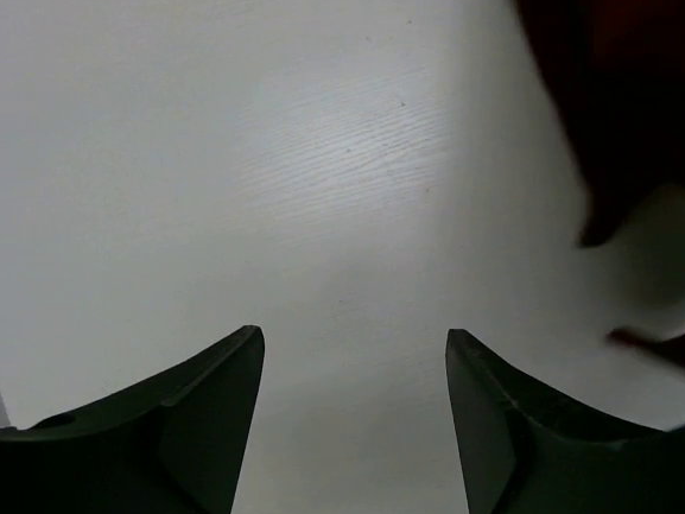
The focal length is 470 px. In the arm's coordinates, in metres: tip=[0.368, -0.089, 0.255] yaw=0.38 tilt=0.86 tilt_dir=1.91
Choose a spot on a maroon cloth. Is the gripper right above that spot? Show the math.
Maroon cloth: pixel (651, 76)
Going straight down, the gripper lands at: (351, 297)
Gap right in the picture ~ 0.245 m
Gap up in the picture ~ 0.183 m
Picture right, in the arm's axes = (cos(yaw), sin(yaw)) = (cos(0.38), sin(0.38)) = (0.929, 0.371)
Picture up, in the arm's axes = (-sin(yaw), cos(yaw)) = (-0.371, 0.929)
Move = gap right * picture right + gap up * picture up = 0.245 * (0.929, 0.371) + 0.183 * (-0.371, 0.929) = (0.160, 0.261) m
Target = tip + move = (0.368, -0.089) + (0.160, 0.261) = (0.528, 0.172) m
Distance to move = sqrt(0.160**2 + 0.261**2) = 0.306 m
Lined up (within 0.02 m)? 0.306 >= 0.02, so no
